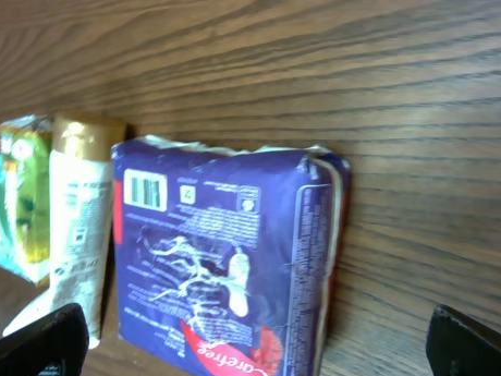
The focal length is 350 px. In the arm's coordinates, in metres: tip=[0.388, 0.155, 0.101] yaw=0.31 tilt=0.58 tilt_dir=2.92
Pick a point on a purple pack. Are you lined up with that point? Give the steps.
Purple pack: pixel (228, 214)
Going straight down, the gripper lands at: (339, 250)
Offset right in the image ≈ -0.044 m
Offset up in the image ≈ 0.016 m
Image right, in the arm's axes = (cos(yaw), sin(yaw)) = (cos(0.31), sin(0.31)) = (0.952, 0.305)
Image up, in the arm's axes = (-sin(yaw), cos(yaw)) = (-0.305, 0.952)
Move = offset right * image right + offset up * image up = -0.044 * (0.952, 0.305) + 0.016 * (-0.305, 0.952) = (-0.047, 0.002) m
Goal = tip + move = (0.388, 0.155) + (-0.047, 0.002) = (0.341, 0.157) m
Distance to move = sqrt((-0.047)^2 + 0.002^2) = 0.047 m
Lined up (within 0.02 m)? 0.047 >= 0.02, so no
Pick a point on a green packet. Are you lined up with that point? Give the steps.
Green packet: pixel (14, 170)
Going straight down, the gripper lands at: (339, 250)
Offset right in the image ≈ -0.253 m
Offset up in the image ≈ 0.026 m
Image right, in the arm's axes = (cos(yaw), sin(yaw)) = (cos(0.31), sin(0.31)) = (0.952, 0.305)
Image up, in the arm's axes = (-sin(yaw), cos(yaw)) = (-0.305, 0.952)
Move = offset right * image right + offset up * image up = -0.253 * (0.952, 0.305) + 0.026 * (-0.305, 0.952) = (-0.249, -0.052) m
Goal = tip + move = (0.388, 0.155) + (-0.249, -0.052) = (0.139, 0.103) m
Distance to move = sqrt((-0.249)^2 + (-0.052)^2) = 0.254 m
Lined up (within 0.02 m)? 0.254 >= 0.02, so no
